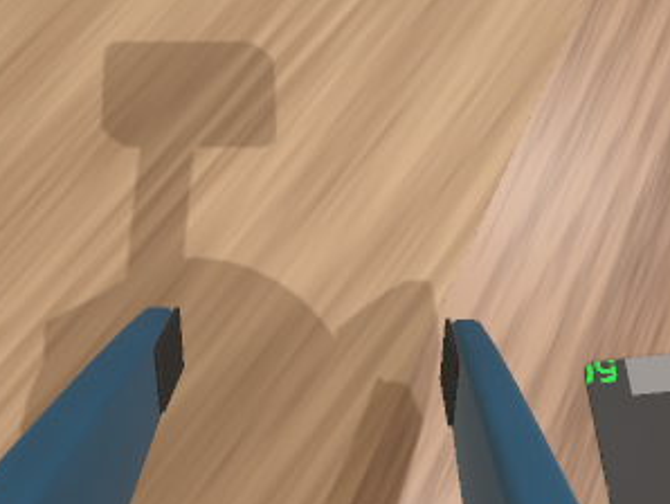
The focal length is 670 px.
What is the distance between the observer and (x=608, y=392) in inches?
7.20

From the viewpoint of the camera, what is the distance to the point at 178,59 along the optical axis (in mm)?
199

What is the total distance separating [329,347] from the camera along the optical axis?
0.603ft

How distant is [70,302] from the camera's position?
18.4 centimetres

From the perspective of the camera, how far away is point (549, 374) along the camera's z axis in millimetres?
184

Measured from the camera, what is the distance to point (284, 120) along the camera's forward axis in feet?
0.644

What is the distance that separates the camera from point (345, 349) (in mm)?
184

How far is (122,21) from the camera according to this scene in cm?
20.1
